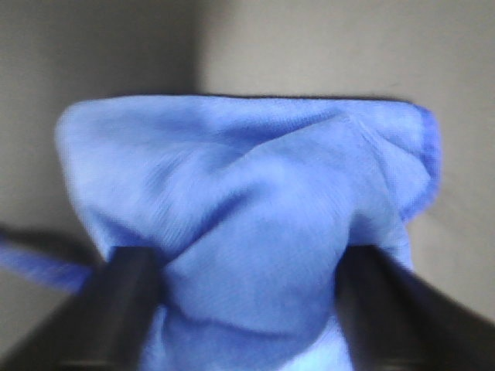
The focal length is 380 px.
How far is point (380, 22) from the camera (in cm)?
13.2
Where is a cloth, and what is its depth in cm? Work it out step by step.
Location: (251, 192)
Endpoints: (90, 233), (406, 233)
Span in pixels = 406 - 90 = 316 px
Physical span ~ 10.1 cm
Depth = focal length * physical span / span in pixels = 380 * 10.1 / 316 = 12.1 cm
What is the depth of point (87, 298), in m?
0.08
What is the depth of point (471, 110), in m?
0.14
